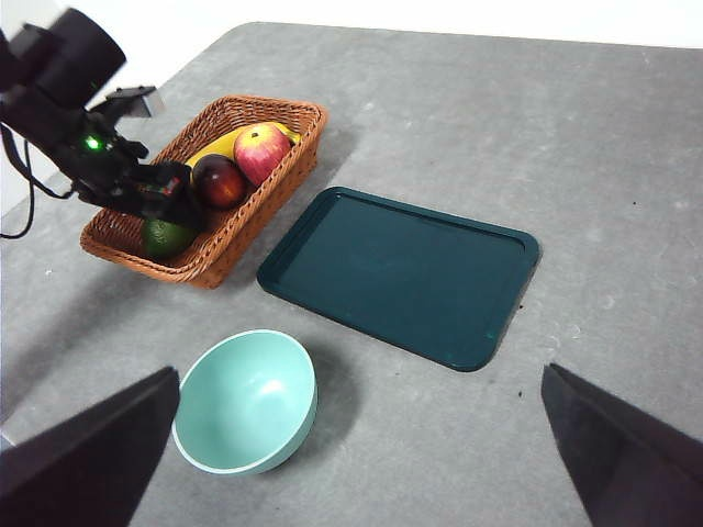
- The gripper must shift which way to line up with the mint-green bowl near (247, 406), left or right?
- left
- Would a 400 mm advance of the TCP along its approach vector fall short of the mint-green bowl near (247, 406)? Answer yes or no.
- no
